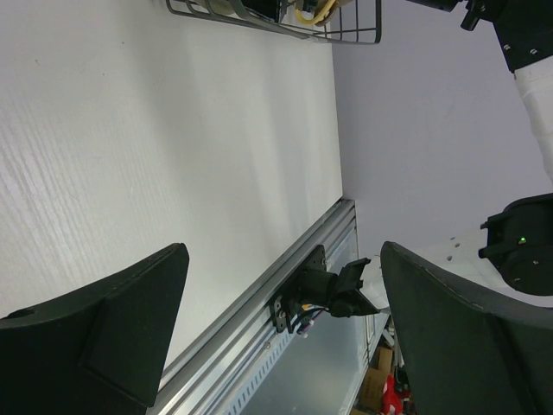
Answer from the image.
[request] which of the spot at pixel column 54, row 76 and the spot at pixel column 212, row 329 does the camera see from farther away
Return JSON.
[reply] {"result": "spot at pixel column 212, row 329"}
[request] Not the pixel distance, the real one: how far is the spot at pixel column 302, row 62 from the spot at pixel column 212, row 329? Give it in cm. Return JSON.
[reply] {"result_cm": 44.8}
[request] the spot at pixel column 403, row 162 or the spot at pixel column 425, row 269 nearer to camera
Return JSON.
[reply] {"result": "spot at pixel column 425, row 269"}
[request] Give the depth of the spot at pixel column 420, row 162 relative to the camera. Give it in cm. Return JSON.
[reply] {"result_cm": 73.4}
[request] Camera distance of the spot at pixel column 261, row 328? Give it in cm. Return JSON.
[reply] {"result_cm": 53.0}
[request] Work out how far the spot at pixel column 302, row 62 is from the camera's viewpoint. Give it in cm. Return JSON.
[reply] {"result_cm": 57.6}
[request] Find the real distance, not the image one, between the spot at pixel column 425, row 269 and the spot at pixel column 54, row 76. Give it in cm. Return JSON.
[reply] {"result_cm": 28.6}
